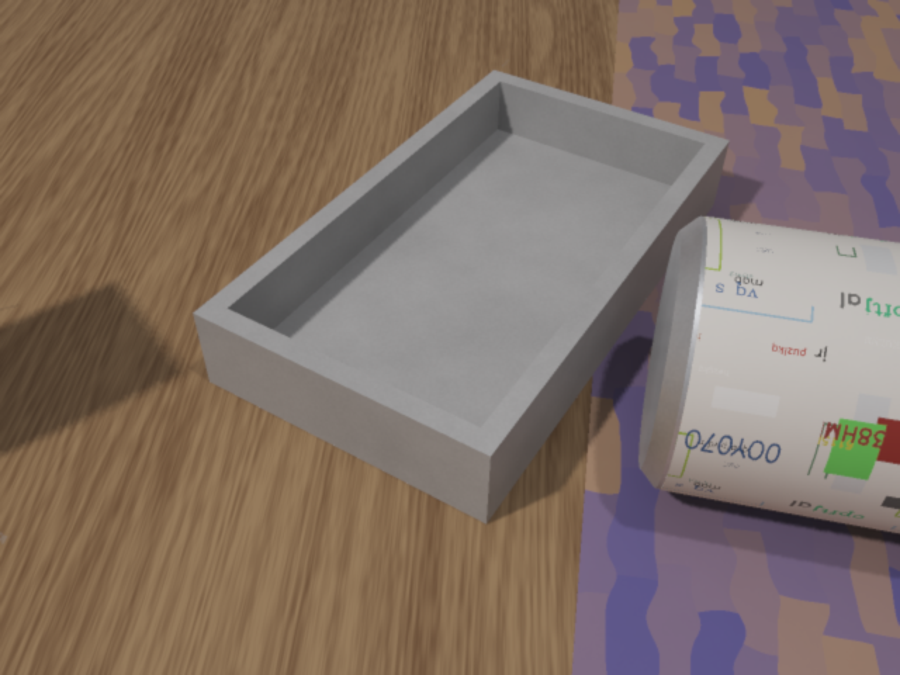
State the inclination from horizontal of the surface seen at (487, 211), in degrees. 0 degrees
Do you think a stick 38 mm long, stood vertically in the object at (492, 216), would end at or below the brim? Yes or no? No
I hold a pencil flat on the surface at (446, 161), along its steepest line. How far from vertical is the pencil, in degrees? 0 degrees
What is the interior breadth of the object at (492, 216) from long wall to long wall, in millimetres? 78 mm
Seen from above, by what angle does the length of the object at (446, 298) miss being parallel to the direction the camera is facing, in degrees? 31 degrees
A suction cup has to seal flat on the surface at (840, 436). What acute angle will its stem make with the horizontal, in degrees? 21 degrees
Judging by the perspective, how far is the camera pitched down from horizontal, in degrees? 43 degrees
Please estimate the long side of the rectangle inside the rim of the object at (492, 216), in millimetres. 146 mm
